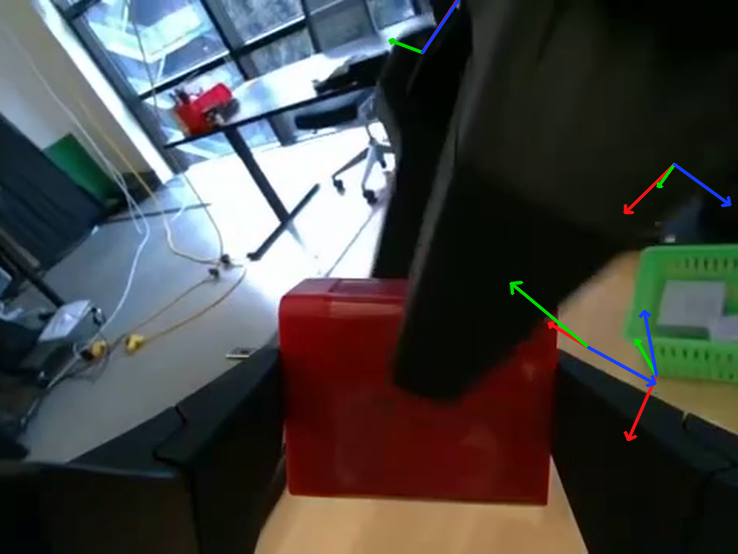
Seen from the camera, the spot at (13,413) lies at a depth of 8 ft.
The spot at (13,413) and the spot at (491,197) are 11 ft apart.
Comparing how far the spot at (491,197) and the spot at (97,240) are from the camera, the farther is the spot at (97,240).
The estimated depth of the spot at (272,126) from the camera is 14 ft.
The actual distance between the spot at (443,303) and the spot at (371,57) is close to 6 ft.
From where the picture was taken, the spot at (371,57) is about 6 ft away.
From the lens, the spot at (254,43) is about 13 ft away.
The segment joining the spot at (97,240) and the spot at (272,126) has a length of 7 ft.
